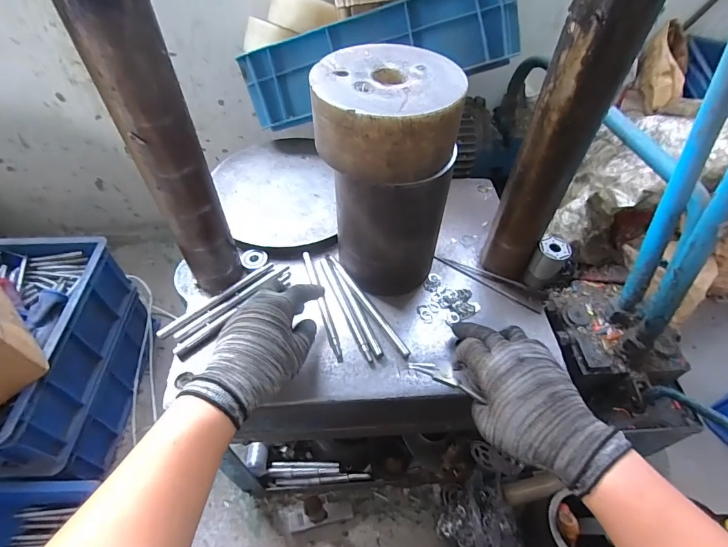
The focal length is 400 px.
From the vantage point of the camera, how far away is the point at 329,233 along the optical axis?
571mm

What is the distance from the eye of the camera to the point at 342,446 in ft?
2.426

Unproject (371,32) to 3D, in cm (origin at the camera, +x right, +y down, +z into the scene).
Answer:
(1.2, -36.4, 59.8)

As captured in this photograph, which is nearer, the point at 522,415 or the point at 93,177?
the point at 522,415

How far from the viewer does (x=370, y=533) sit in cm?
72.6

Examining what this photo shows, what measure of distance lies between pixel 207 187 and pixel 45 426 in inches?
20.29

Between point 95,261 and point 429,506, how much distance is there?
31.40 inches

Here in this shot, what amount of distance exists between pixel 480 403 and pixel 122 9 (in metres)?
0.452

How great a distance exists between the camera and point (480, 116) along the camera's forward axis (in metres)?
0.785

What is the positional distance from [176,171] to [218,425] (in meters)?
0.243

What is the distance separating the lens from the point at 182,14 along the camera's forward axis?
0.823 meters

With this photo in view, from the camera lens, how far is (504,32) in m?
0.586

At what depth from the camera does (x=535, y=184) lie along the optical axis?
42.7 centimetres

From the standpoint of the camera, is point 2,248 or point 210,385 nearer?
point 210,385

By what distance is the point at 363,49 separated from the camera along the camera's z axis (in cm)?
41.0

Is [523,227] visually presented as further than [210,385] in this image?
Yes

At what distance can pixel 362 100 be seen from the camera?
0.346 metres

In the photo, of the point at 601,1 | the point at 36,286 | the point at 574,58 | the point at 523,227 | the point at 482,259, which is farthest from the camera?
the point at 36,286

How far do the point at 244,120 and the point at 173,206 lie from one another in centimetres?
63.3

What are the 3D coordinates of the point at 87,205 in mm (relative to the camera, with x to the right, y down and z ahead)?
(-788, -193, 1125)

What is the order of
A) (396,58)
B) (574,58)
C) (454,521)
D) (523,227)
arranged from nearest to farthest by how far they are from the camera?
(574,58) < (396,58) < (523,227) < (454,521)

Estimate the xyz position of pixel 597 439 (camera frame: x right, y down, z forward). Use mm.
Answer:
(194, 138, 329)

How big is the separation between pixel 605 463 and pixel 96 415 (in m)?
0.832
